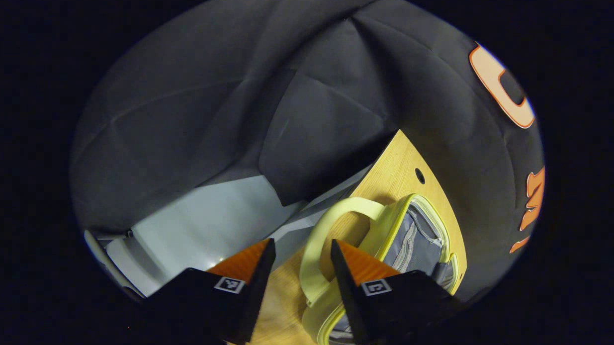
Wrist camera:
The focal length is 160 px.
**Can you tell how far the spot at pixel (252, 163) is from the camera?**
around 74.0 cm

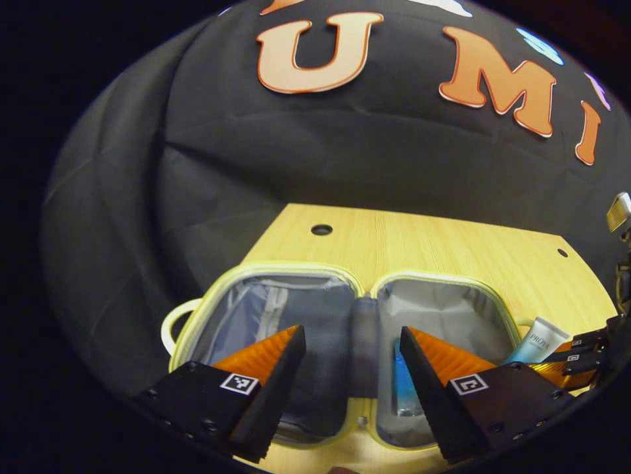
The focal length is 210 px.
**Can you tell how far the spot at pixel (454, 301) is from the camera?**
around 29.7 cm

